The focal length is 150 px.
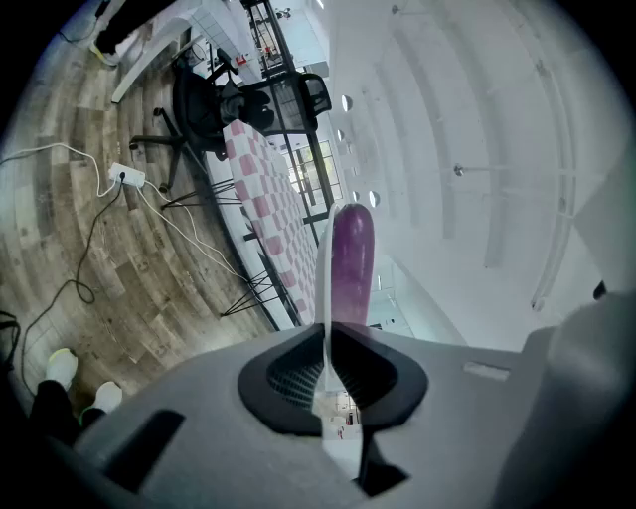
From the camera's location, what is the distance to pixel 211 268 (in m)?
1.082

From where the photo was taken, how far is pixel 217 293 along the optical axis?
1084 mm

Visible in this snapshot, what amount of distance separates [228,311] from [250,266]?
0.524 meters

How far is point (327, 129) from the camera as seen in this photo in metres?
5.334

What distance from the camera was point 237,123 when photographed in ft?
1.532

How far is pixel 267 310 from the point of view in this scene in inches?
66.09

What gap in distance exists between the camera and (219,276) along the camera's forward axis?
1153mm

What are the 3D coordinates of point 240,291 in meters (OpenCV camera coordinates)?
(-0.806, 0.392, 1.380)

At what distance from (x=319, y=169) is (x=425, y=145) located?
12.077 ft

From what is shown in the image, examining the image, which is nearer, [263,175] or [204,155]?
[263,175]

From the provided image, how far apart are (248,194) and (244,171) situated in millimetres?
100

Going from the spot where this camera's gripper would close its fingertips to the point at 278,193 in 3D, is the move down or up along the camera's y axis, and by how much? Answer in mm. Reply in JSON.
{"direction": "up", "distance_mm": 398}

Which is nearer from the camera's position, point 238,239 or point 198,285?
point 198,285

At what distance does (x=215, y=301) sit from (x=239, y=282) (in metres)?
0.374

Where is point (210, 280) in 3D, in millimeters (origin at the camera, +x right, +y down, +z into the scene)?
(-900, 228, 1047)

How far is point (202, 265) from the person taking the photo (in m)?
1.001

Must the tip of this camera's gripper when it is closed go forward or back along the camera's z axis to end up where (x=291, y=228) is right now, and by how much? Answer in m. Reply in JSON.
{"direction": "forward", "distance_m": 0.807}

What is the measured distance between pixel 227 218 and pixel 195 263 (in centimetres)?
52.9

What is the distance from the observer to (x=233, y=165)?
53.5 centimetres

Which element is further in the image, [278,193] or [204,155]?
[204,155]

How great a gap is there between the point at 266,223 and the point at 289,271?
26.2 cm

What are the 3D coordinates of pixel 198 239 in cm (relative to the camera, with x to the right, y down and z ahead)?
(-98.1, -11.0, 100.2)

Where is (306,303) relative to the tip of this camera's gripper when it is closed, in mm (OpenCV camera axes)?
(-93, 243, 734)

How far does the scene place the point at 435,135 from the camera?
2.407m

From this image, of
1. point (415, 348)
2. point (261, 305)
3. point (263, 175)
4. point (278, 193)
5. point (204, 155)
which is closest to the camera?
point (415, 348)

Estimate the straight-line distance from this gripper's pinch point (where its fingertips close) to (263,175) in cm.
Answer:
73.5

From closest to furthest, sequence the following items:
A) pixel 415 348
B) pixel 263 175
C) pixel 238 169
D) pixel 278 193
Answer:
pixel 415 348 → pixel 238 169 → pixel 263 175 → pixel 278 193
